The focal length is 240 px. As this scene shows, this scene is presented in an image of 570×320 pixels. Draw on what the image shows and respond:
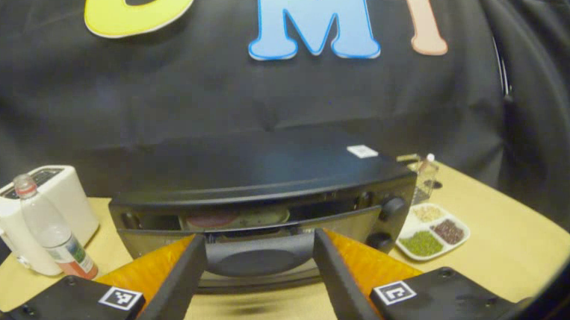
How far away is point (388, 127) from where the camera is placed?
0.68 meters

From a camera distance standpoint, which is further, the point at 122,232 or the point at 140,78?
the point at 140,78

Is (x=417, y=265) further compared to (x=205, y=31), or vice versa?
(x=205, y=31)

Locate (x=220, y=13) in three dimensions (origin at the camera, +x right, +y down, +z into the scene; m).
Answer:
(-0.149, -0.406, 0.468)

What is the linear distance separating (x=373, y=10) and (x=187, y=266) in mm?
787

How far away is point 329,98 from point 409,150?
0.36m

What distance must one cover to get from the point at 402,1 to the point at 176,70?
76.1 centimetres

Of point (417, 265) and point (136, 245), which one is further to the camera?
point (417, 265)

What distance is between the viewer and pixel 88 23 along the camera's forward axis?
0.36m

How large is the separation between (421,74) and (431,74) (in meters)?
0.05

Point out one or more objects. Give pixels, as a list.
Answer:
- oven door (252,230)

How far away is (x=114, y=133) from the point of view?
506 millimetres

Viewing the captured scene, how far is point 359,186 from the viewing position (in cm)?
21.3

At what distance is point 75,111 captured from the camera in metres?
0.44

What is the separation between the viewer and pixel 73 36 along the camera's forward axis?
35.9 cm

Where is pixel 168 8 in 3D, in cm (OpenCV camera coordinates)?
(-27.4, -41.5, 41.9)

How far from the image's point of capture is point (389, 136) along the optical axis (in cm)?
69.0

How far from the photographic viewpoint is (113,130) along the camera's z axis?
0.50 metres
